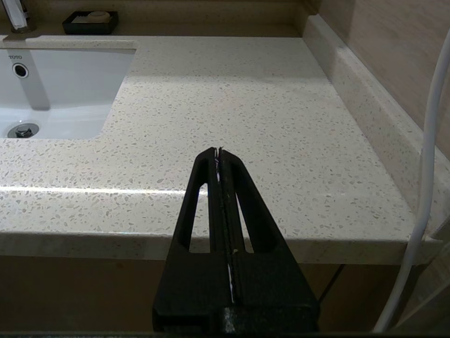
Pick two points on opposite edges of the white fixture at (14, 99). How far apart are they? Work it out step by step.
True span ≈ 15.0 cm
Opposite edges: (14, 49), (14, 127)
Span in pixels = 127 - 49 = 78 px
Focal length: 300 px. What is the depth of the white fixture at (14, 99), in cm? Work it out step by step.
Distance = focal length × true span / span in pixels = 300 × 15.0 / 78 = 57.7 cm
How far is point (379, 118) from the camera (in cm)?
28.7
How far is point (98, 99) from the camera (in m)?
0.615
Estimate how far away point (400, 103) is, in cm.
28.3
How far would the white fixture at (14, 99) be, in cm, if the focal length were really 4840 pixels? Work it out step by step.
Distance = focal length × true span / span in pixels = 4840 × 15.0 / 78 = 930.8 cm
